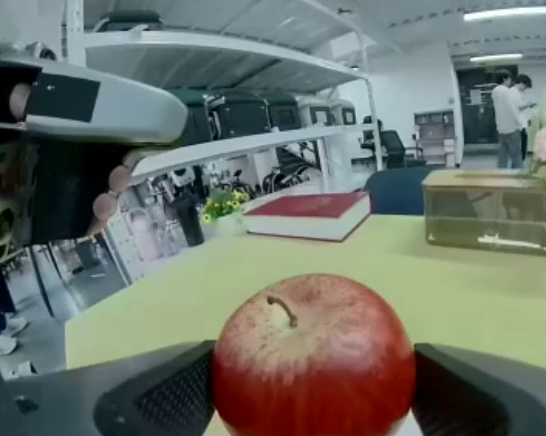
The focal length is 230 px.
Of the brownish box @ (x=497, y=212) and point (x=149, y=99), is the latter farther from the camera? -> no
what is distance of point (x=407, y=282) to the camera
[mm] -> around 254 millimetres
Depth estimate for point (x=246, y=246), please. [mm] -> around 514 millimetres
